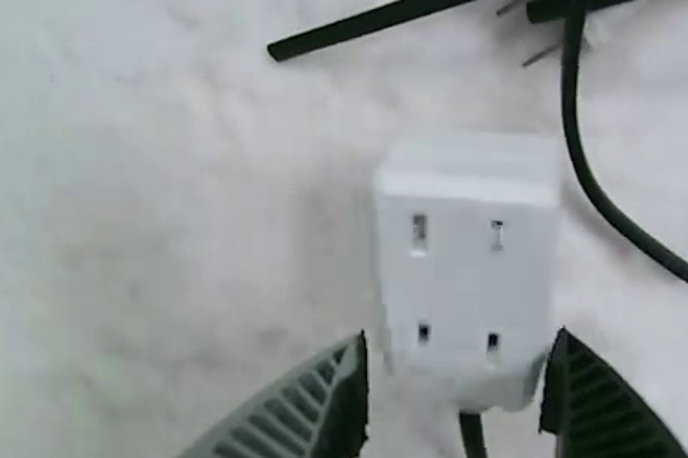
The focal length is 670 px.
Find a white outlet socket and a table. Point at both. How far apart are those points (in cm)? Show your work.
White outlet socket: pixel (464, 263), depth ≈ 11.2 cm
Table: pixel (109, 99), depth ≈ 19.1 cm
Gap across the image ≈ 10.3 cm
Depth gap = 19.1 - 11.2 = 7.9 cm
Total distance = sqrt(gap across the image^2 + depth gap^2) = sqrt(10.3^2 + 7.9^2) = 13.0 cm
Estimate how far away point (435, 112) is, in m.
0.167
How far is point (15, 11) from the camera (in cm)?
19.2
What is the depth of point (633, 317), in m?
0.166
